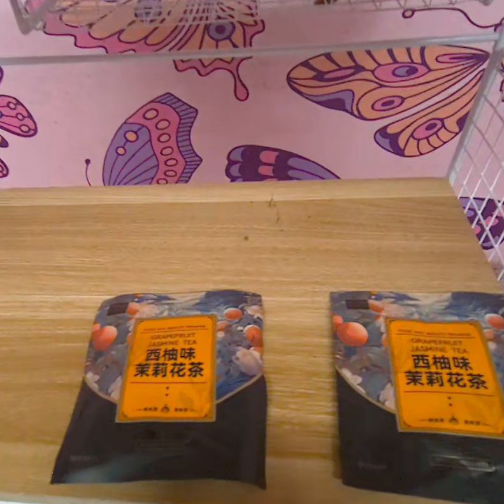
Width-wise, the orange-label tea bag at 445,382 comes in at 0.04 metres.
